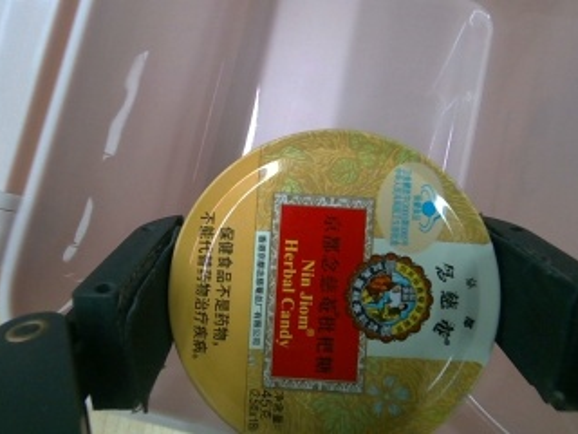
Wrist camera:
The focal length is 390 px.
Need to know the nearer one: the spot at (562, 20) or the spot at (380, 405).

The spot at (380, 405) is closest.

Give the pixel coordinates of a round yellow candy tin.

(335, 293)

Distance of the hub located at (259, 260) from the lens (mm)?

I can't see the hub here.

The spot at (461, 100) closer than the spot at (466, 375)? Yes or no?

No.

